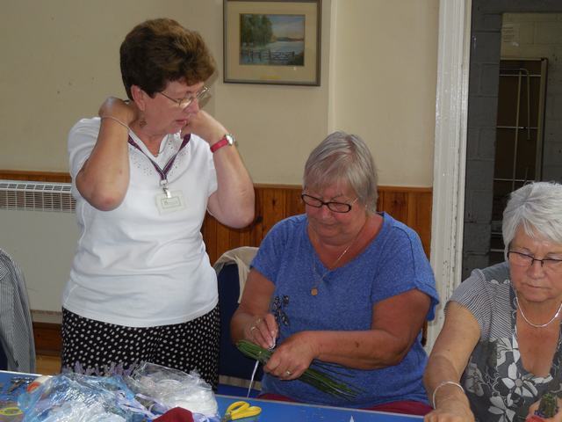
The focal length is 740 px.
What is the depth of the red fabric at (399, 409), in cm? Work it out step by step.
Opposite edges: (368, 407), (427, 413)
Actual size ≈ 14.9 cm
Apparent size = √((427 - 368)² + (413 - 407)²) = 59 px
Depth = focal length · actual size / apparent size = 740 · 14.9 / 59 = 186.9 cm
